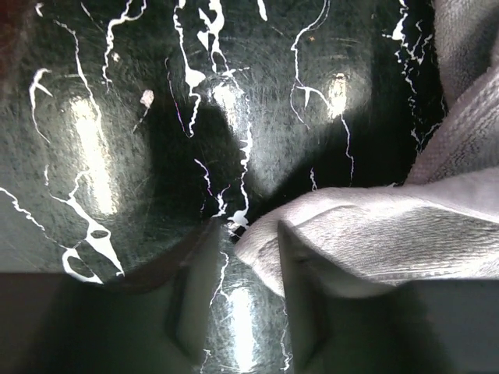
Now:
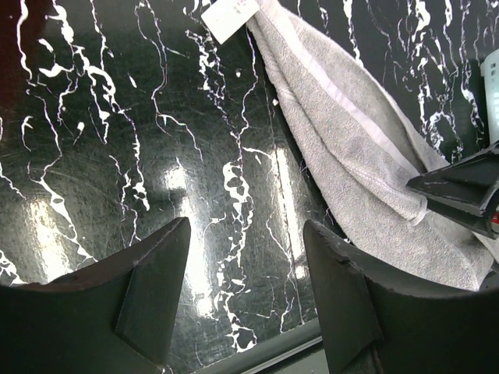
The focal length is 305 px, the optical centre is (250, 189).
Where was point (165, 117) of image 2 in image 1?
[309, 91]
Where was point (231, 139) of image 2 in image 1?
[409, 144]
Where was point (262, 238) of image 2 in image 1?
hidden
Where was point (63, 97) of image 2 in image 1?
[115, 29]
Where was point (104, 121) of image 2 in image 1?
[192, 91]
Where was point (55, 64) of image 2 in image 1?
out of view
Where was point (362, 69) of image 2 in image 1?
out of view
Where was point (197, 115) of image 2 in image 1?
[366, 93]
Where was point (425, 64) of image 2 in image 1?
out of view
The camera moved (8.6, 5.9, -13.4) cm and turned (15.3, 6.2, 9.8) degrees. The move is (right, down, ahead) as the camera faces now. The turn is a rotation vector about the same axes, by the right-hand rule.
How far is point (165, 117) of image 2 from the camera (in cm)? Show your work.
In image 1: (309, 91)
Lens distortion: small
Corrected for the turn = (309, 91) rotated by (-15.3, -6.2, -9.8) degrees = (264, 171)
Shift in x = 264 - 165 = 99 px
Pixels from centre = 264 - 250 = 14 px
Depth = (focal length · move right - pixels from centre · move ahead) / shift = (305 · 8.6 - 14 · (-13.4)) / 99 = (2623 - (-187.6)) / 99 = 2810.6 / 99 = 28.4 cm
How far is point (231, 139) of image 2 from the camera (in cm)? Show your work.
In image 1: (409, 144)
Lens distortion: small
Corrected for the turn = (409, 144) rotated by (-15.3, -6.2, -9.8) degrees = (365, 204)
Shift in x = 365 - 231 = 134 px
Pixels from centre = 365 - 250 = 115 px
Depth = (focal length · move right - pixels from centre · move ahead) / shift = (305 · 8.6 - 115 · (-13.4)) / 134 = (2623 - (-1541)) / 134 = 4164 / 134 = 31.1 cm
